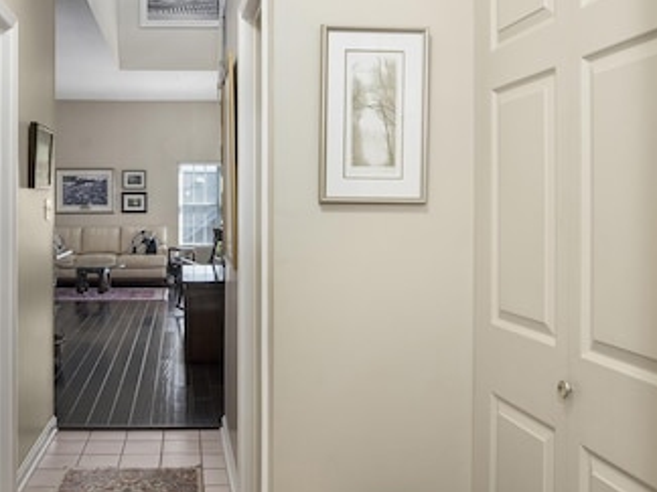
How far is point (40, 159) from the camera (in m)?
3.139
